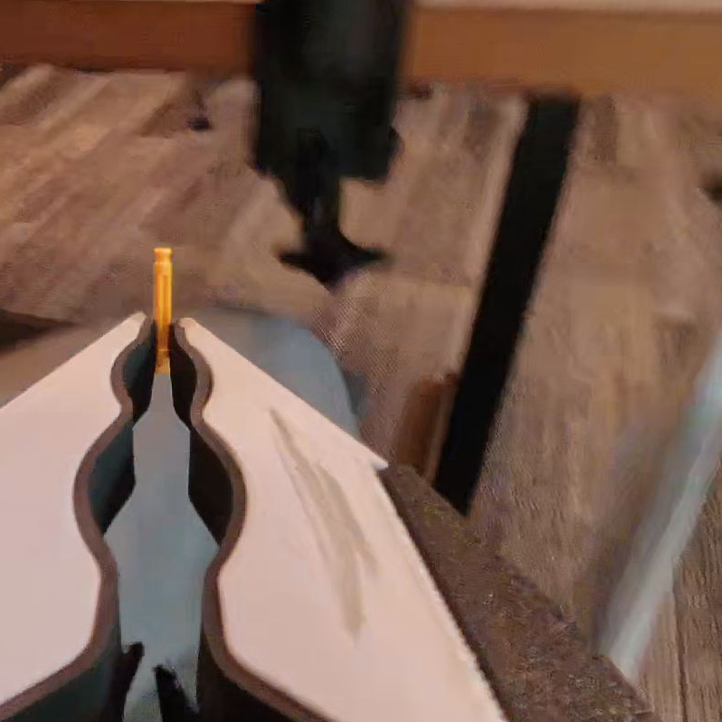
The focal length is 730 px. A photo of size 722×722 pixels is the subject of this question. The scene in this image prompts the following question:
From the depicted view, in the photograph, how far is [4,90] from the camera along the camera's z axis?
88.82 inches

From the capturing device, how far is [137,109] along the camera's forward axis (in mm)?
2158

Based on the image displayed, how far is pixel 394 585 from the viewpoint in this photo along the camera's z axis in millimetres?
81

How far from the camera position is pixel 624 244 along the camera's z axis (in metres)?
1.653

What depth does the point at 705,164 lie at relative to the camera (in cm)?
195.1

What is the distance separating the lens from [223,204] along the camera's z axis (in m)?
1.711

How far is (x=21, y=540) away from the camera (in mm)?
75

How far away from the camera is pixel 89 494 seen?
0.279 feet

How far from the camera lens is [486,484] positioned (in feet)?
3.641
